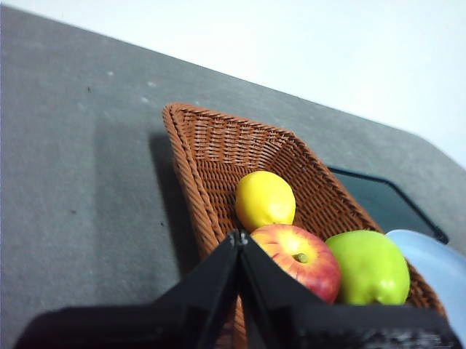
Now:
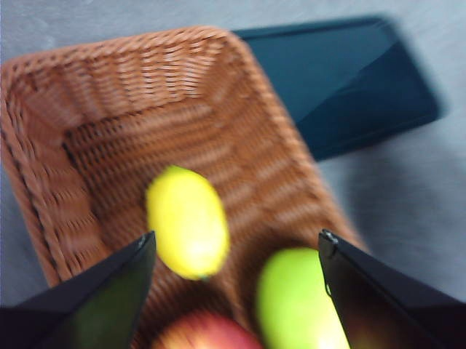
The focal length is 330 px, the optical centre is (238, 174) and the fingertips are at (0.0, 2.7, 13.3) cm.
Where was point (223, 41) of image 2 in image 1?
[288, 136]
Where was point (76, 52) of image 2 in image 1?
[208, 111]
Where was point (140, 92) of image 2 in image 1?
[232, 151]
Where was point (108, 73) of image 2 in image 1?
[220, 130]
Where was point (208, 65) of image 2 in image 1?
[276, 149]
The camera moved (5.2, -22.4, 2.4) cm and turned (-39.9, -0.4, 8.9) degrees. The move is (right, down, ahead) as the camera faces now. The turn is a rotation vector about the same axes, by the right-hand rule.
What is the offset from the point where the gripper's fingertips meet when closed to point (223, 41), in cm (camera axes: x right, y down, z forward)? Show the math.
In image 1: (288, 136)
Lens distortion: small
With the camera's turn undone = (288, 136) rotated by (39.9, 0.4, -8.9) degrees = (280, -186)
Parallax in y = -186 − 41 = -227 px
Pixels from centre = -186 − 174 = -360 px
Depth = (focal length × move down − pixels from centre × move ahead) / parallax = (330 × (-22.4) − (-360) × 2.4) / (-227) = (-7392 − (-864)) / (-227) = -6528 / (-227) = 28.8 cm
Right of the camera = (x − centre x) × depth / focal length = (223 − 238) × 28.8 / 330 = -1.3 cm
Down from the camera = (y − centre y) × depth / focal length = (41 − 174) × 28.8 / 330 = -11.6 cm
From the fingertips = (right, down, depth) − fingertips = (-1.3, -11.6, 28.8) − (0.0, 2.7, 13.3) = (-1.3, -14.3, 15.5) cm
Is that point where the fingertips would close? no
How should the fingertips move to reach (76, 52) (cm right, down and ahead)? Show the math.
In image 1: (208, 111)
Lens distortion: small
With the camera's turn undone = (208, 111) rotated by (39.9, 0.4, -8.9) degrees = (155, -217)
Parallax in y = -217 − 52 = -269 px
Pixels from centre = -217 − 174 = -391 px
Depth = (focal length × move down − pixels from centre × move ahead) / parallax = (330 × (-22.4) − (-391) × 2.4) / (-269) = (-7392 − (-938.4)) / (-269) = -6453.6 / (-269) = 24.0 cm
Right of the camera = (x − centre x) × depth / focal length = (76 − 238) × 24.0 / 330 = -11.8 cm
Down from the camera = (y − centre y) × depth / focal length = (52 − 174) × 24.0 / 330 = -8.9 cm
From the fingertips = (right, down, depth) − fingertips = (-11.8, -8.9, 24.0) − (0.0, 2.7, 13.3) = (-11.8, -11.6, 10.7) cm
Is that point where the fingertips would close? no
